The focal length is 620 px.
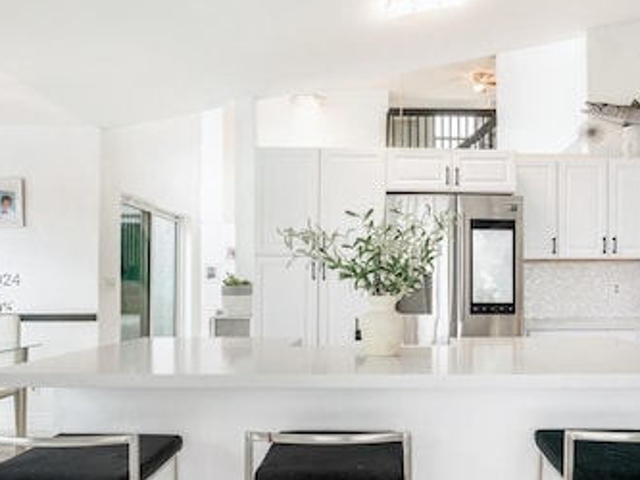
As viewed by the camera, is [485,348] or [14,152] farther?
[14,152]

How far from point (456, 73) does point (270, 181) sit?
337 cm

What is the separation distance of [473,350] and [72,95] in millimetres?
3452

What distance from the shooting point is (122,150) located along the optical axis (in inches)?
221

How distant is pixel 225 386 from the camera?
5.82ft

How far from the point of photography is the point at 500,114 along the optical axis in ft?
18.3

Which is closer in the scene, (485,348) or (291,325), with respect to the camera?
(485,348)

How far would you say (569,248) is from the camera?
4.44 metres

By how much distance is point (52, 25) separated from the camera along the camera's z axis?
3387 millimetres

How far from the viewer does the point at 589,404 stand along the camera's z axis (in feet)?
6.36

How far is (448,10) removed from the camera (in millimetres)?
3876

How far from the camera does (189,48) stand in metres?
3.84

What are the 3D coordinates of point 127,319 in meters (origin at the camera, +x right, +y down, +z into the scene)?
(-1.78, 0.76, 6.01)

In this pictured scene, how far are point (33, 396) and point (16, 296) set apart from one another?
82 centimetres

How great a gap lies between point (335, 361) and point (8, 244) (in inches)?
165

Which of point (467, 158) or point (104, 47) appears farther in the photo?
point (467, 158)

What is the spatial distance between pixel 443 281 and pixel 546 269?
3.33 ft

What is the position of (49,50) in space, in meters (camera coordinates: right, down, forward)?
(-1.48, -1.04, 3.71)

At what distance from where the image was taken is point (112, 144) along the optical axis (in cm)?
548

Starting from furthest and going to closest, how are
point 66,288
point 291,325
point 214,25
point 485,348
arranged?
point 66,288, point 291,325, point 214,25, point 485,348

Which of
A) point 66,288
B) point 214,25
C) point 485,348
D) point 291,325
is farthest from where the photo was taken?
point 66,288

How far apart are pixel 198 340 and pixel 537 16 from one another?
3220 mm

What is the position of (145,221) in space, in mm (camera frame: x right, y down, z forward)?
(-1727, -168, 6482)
